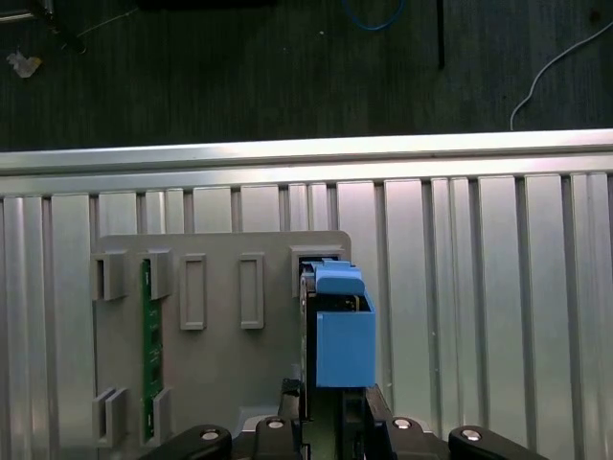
(1) Where in the image do you see a green memory stick, and how far from the camera (in inches)?
Solution: column 149, row 335, 11 inches
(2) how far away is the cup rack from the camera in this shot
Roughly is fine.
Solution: Can't see any cup rack.
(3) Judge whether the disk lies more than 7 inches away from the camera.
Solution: Disk not found.
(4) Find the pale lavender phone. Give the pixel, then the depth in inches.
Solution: No pale lavender phone visible.
